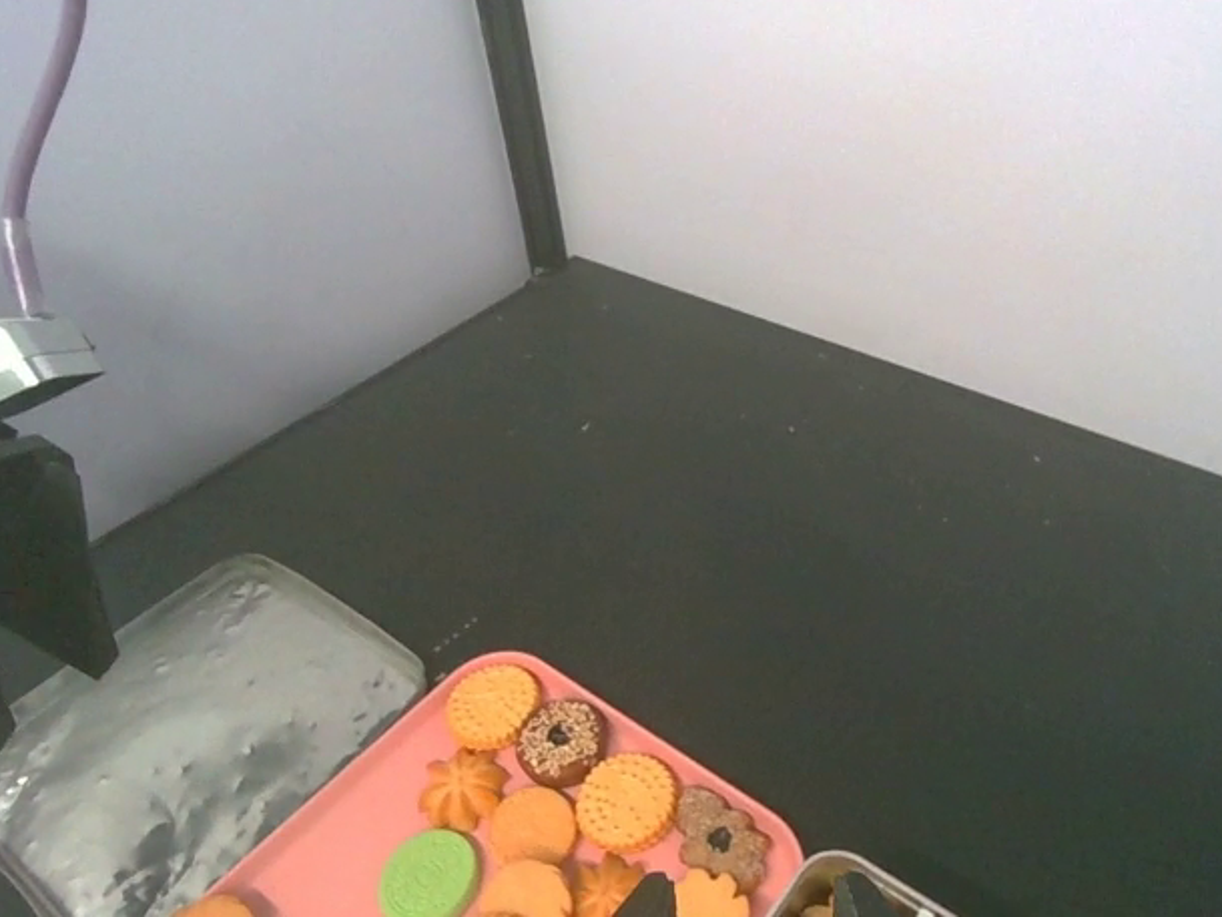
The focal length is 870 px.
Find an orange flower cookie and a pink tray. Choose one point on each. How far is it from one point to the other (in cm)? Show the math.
Orange flower cookie: pixel (629, 795), depth ≈ 40.5 cm
Pink tray: pixel (310, 867), depth ≈ 39.1 cm
Gap in the image plane ≈ 14.6 cm
Depth gap = 40.5 − 39.1 = 1.4 cm
Distance = √(gap in the image plane² + depth gap²) = √(14.6² + 1.4²) = 14.7 cm
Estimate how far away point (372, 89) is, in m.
0.707
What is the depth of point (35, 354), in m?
0.304
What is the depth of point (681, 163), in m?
0.732
